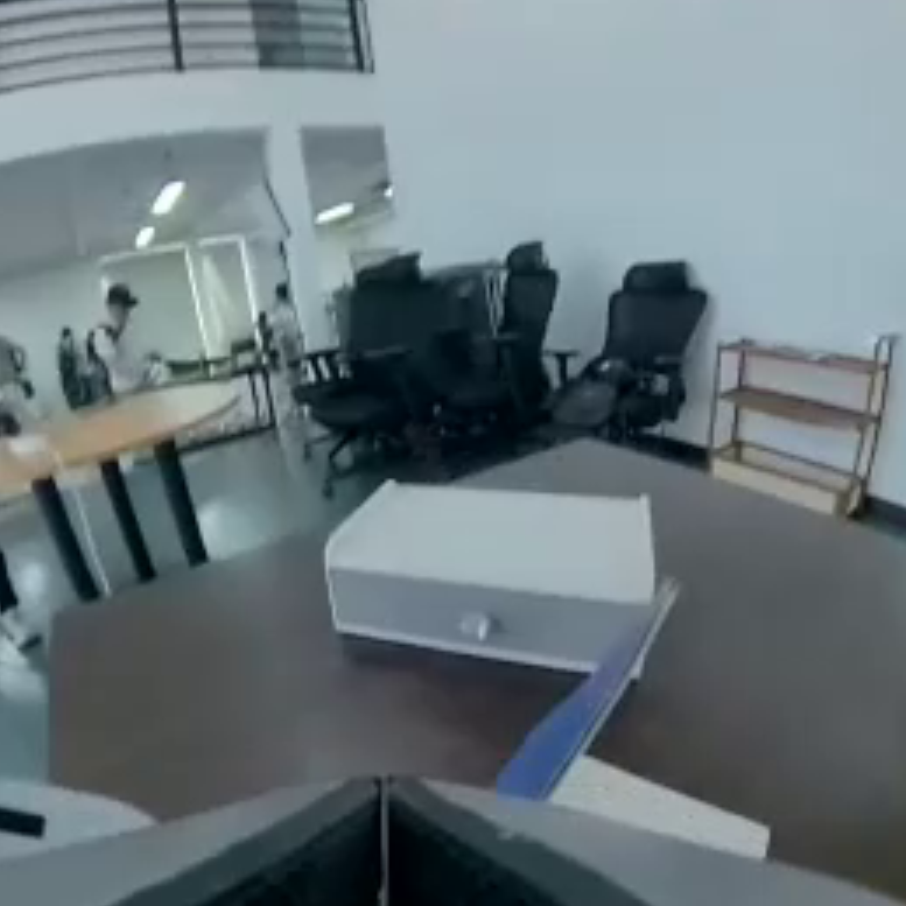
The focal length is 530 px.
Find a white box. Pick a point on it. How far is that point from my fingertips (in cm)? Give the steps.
Where the fingertips would meet: at (350, 778), depth ≈ 10.7 cm
White box: at (466, 568), depth ≈ 39.1 cm
Ahead = object depth - fingertip depth = 39.1 - 10.7 = 28.4 cm
Right of the fingertips ≈ 7.0 cm
Down from the fingertips ≈ -2.4 cm
Total distance = √(ahead² + right² + down²) = √(28.4² + 7.0² + (-2.4)²) = 29.3 cm
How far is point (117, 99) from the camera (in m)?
2.854
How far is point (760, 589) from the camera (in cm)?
42.3
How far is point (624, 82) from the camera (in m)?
2.022
